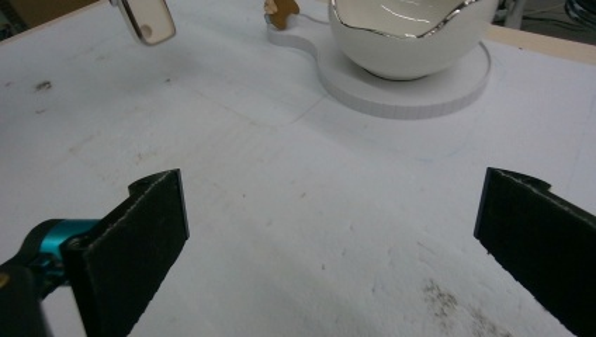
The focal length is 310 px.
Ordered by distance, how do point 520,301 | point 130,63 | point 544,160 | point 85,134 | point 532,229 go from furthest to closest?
point 130,63 > point 85,134 > point 544,160 > point 520,301 > point 532,229

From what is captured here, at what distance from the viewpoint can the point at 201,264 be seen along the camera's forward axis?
19.7 cm

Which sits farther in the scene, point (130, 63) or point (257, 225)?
point (130, 63)

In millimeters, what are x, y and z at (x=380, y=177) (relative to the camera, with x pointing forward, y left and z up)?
(228, -61, -7)

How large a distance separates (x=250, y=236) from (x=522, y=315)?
0.161 metres

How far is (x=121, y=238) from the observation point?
6.4cm

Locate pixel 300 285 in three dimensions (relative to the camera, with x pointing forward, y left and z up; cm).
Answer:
(18.3, -0.1, -7.1)

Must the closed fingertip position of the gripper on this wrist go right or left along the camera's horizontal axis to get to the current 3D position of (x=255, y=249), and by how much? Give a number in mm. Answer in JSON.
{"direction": "left", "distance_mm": 37}

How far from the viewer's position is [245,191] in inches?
9.10

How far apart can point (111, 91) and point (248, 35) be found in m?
0.175

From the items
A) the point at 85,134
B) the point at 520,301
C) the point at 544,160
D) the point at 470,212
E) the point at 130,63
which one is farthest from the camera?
the point at 130,63

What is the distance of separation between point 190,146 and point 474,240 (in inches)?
8.99

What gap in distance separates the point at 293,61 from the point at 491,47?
0.214 m

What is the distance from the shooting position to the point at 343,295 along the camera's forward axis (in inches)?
6.96

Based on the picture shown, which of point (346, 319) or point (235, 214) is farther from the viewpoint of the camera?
point (235, 214)

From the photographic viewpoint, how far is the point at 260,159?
0.825 ft

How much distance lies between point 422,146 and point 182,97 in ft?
0.785

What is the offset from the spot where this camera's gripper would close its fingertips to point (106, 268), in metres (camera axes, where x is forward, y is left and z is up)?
(-0.053, 0.046, -0.013)

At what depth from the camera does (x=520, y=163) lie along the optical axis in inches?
8.85

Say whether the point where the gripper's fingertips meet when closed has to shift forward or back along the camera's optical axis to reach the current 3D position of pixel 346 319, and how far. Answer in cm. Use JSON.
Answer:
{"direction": "forward", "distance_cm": 5.6}

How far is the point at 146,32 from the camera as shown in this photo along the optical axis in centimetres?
28.5

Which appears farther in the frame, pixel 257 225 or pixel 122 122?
pixel 122 122

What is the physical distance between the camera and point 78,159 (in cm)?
27.3

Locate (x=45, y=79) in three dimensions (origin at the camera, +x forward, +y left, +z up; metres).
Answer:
(0.370, 0.308, 0.108)

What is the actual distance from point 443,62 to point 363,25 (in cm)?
9.9

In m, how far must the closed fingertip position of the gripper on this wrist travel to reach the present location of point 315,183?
0.118

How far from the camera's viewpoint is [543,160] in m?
0.224
